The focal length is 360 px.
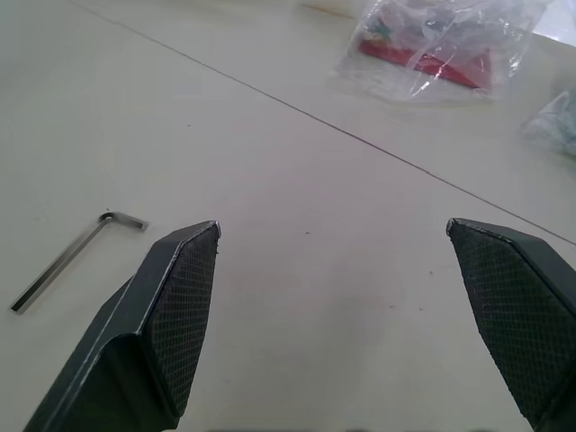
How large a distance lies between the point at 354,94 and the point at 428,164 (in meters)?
0.107

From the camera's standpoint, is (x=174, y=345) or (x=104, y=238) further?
(x=104, y=238)

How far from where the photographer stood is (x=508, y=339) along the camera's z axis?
0.242 feet

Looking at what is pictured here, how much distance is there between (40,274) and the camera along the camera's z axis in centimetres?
17.6

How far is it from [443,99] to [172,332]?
37.6 centimetres

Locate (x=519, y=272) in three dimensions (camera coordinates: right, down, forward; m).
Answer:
(0.047, 0.011, 0.070)

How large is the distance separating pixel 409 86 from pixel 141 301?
0.373 metres

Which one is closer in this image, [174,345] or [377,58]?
[174,345]

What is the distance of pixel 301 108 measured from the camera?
32.1 centimetres

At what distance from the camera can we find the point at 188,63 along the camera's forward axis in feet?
1.135

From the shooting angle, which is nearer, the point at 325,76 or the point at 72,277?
the point at 72,277

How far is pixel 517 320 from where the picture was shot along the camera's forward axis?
0.071 meters

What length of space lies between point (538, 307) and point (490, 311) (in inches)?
0.69

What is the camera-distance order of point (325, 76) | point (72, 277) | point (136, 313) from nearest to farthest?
1. point (136, 313)
2. point (72, 277)
3. point (325, 76)

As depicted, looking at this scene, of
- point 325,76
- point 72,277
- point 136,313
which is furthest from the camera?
point 325,76

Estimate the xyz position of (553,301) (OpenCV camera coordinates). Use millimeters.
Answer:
(47, 15, 61)

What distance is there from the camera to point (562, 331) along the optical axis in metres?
0.060

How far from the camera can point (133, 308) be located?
0.061 meters

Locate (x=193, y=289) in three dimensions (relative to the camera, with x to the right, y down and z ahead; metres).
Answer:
(-0.020, 0.016, 0.078)

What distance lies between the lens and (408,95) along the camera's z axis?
359 mm

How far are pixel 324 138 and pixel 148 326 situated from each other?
0.258m

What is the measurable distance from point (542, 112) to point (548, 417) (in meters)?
0.360

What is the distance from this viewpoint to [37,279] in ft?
0.570
